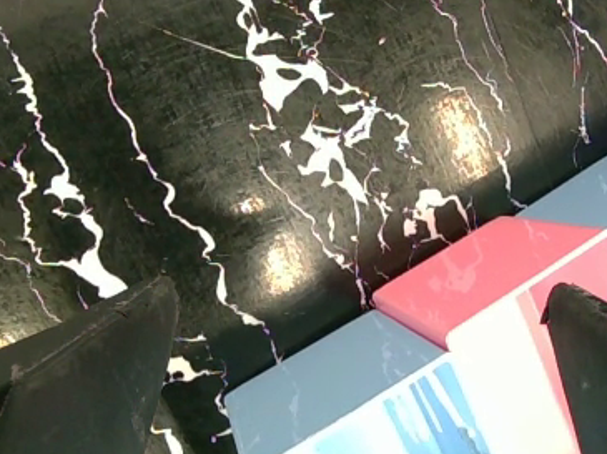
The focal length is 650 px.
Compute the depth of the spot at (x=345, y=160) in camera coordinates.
Around 26.8cm.
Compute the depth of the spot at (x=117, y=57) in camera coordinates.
Around 24.0cm.
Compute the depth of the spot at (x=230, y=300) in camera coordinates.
Around 25.9cm.
